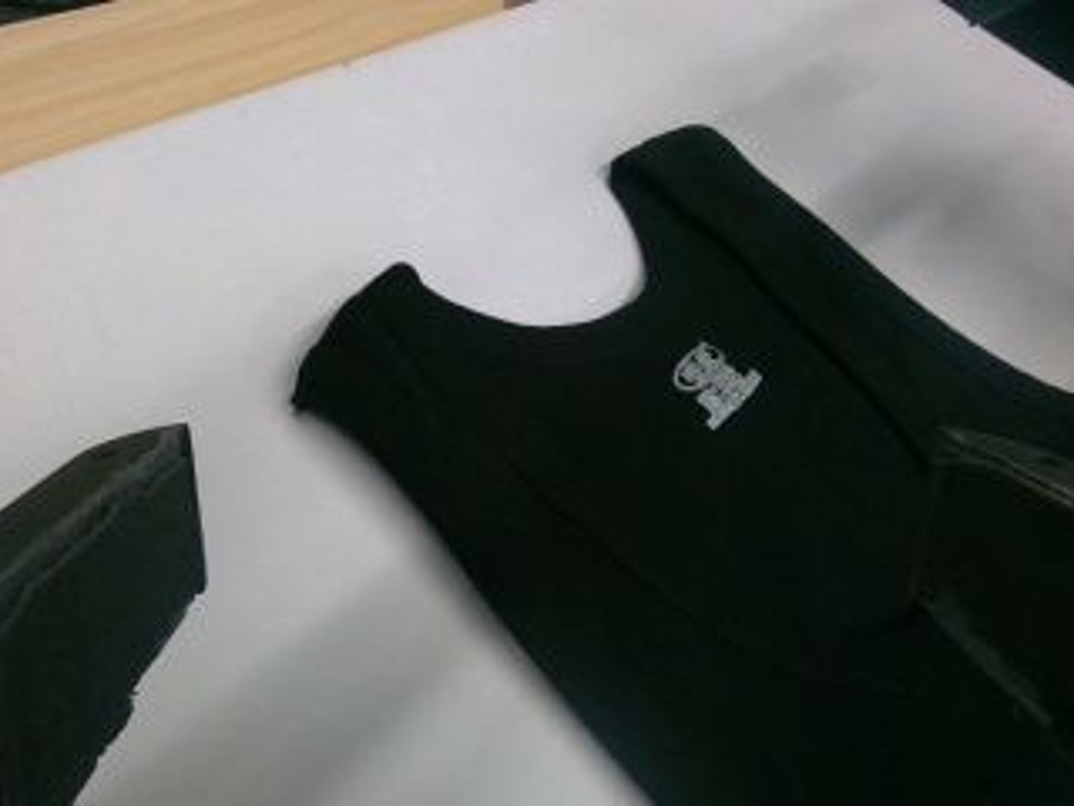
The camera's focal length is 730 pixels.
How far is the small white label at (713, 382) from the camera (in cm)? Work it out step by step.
Actual span: about 2.3 cm
Opposite edges: (684, 357), (740, 406)
Apparent span = sqrt((740 - 684)^2 + (406 - 357)^2) = 74 px
Depth = focal length * actual span / apparent span = 730 * 2.3 / 74 = 22.7 cm
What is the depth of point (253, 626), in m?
0.163
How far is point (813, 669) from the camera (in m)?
0.187
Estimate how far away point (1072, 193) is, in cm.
36.7
